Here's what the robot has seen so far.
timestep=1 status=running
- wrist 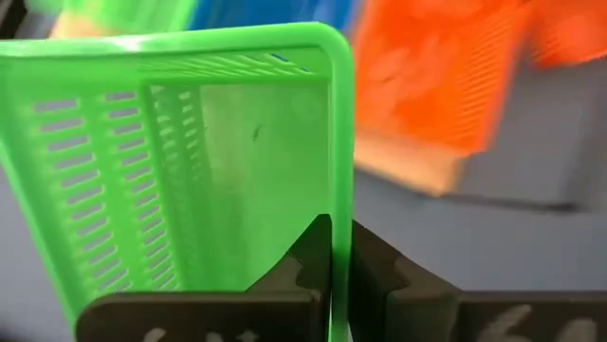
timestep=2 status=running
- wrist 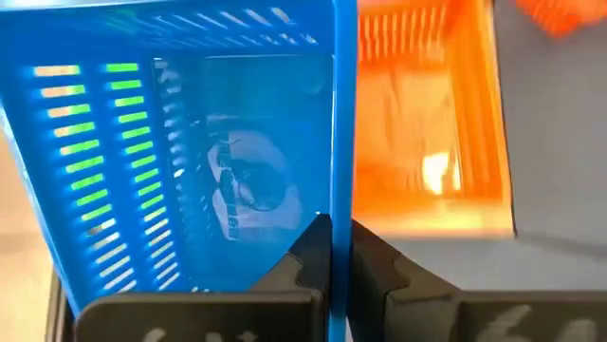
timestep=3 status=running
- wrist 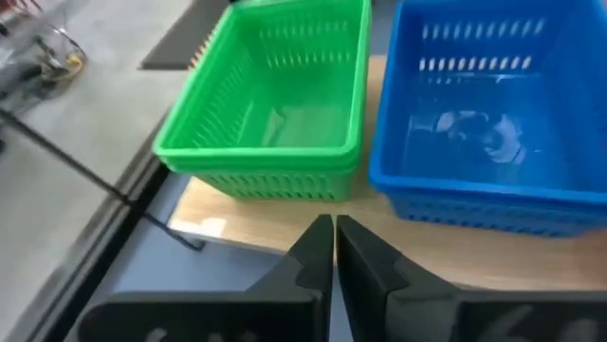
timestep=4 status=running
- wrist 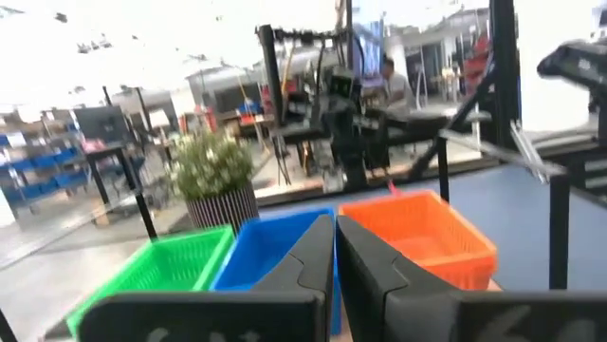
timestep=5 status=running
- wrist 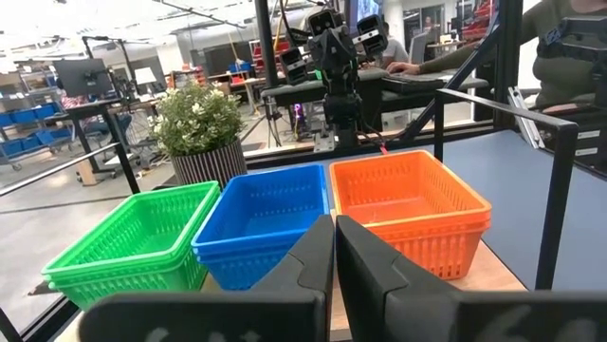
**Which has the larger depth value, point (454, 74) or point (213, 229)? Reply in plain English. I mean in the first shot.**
Comparing how far point (454, 74) and point (213, 229) are from the camera, the farther is point (454, 74).

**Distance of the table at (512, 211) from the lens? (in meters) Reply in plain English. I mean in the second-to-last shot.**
The table at (512, 211) sits 0.42 m from the camera.

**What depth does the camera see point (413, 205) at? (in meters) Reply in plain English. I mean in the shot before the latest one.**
The estimated depth of point (413, 205) from the camera is 0.38 m.

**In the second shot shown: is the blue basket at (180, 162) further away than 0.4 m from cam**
No

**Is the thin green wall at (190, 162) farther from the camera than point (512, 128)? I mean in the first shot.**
No

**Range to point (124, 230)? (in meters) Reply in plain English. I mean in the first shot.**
Relative to the camera, point (124, 230) sits at a depth of 0.16 m.

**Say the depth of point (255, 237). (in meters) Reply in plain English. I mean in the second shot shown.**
The camera is separated from point (255, 237) by 0.19 m.

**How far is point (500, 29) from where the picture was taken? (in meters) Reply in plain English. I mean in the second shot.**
Point (500, 29) appears at a camera distance of 0.29 m.

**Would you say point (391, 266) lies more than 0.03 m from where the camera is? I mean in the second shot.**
Yes

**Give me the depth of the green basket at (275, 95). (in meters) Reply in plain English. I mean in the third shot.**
The z-distance from the camera to the green basket at (275, 95) is 0.28 m.

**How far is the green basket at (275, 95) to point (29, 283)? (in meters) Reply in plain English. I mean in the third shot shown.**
Taking depth into account, the green basket at (275, 95) and point (29, 283) are 1.69 m apart.

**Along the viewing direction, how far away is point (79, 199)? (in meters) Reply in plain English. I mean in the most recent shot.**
The estimated depth of point (79, 199) from the camera is 2.56 m.

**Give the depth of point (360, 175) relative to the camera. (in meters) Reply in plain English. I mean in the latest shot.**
Seen from the camera, point (360, 175) lies at a depth of 0.43 m.

